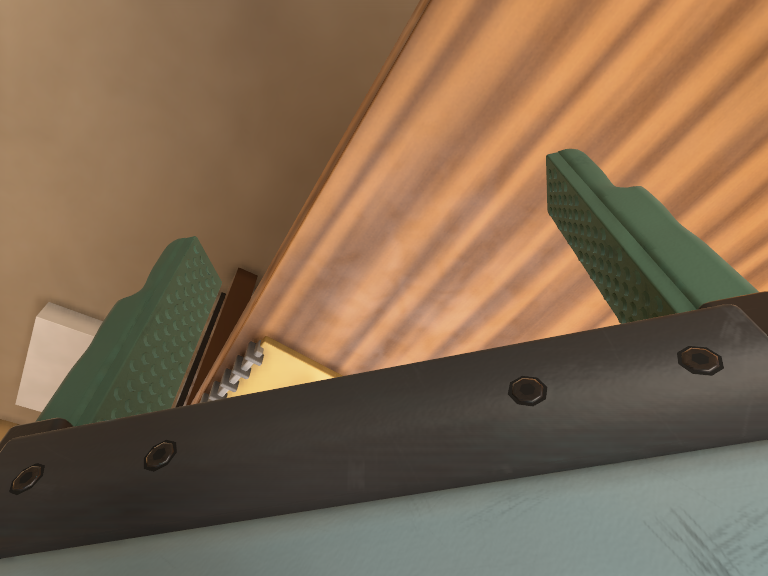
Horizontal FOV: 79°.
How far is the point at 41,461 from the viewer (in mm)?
69

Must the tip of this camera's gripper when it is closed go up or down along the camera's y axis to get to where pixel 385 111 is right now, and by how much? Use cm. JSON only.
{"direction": "up", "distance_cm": 12.0}

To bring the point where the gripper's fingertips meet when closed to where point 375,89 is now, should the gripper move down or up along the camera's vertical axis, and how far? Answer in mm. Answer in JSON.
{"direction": "up", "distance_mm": 140}

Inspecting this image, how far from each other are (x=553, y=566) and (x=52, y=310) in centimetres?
168.5

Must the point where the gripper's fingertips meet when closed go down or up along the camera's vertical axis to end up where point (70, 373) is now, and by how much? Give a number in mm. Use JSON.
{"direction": "down", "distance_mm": 40}

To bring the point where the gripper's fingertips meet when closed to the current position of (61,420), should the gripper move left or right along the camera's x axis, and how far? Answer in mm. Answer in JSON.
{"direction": "left", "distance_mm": 58}

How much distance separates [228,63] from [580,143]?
0.897 metres

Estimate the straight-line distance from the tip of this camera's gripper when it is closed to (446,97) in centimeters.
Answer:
26.0

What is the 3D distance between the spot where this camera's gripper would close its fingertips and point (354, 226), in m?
0.289

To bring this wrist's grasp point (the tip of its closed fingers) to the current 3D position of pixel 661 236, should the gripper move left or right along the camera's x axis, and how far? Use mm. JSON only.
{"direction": "right", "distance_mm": 61}

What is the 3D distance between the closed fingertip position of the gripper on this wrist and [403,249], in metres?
0.304

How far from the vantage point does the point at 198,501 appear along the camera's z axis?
0.058 m

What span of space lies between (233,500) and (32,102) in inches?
53.41

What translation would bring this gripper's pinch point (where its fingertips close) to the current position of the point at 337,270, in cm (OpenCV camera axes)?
(-4.2, 0.3, 31.5)

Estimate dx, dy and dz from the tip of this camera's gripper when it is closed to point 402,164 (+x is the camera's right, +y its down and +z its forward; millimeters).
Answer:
(20, -85, 251)

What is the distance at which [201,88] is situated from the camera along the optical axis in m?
1.063

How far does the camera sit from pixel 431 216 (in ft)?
1.421

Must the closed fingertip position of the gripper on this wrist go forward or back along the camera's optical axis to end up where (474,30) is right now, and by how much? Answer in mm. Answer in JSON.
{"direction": "forward", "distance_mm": 191}

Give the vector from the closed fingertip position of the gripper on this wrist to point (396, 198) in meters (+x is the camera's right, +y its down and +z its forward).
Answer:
(0.015, -0.059, 0.270)

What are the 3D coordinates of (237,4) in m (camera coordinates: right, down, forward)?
(-0.302, -0.585, 0.968)
